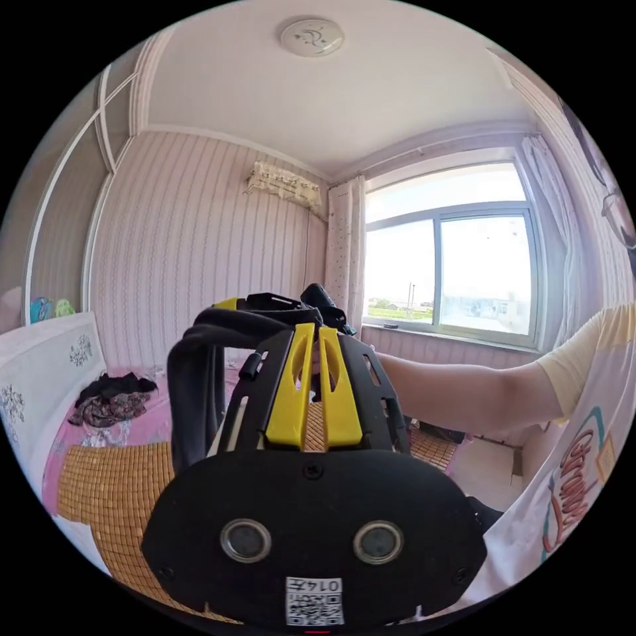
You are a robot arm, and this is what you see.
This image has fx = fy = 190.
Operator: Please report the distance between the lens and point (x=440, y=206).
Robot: roughly 6.5 feet
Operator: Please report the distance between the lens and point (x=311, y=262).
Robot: roughly 9.5 feet
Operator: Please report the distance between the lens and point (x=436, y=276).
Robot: roughly 6.7 feet
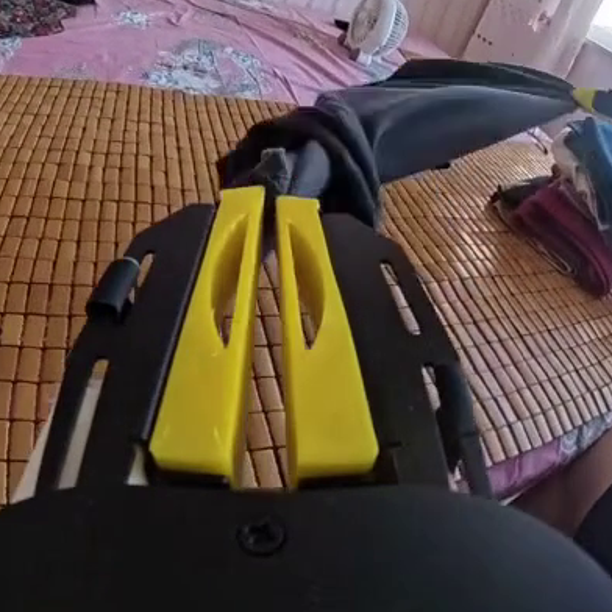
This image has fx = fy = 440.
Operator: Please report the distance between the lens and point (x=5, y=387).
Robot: roughly 1.4 feet
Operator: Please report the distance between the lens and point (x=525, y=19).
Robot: roughly 7.0 feet
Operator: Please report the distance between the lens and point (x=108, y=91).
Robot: roughly 3.0 feet
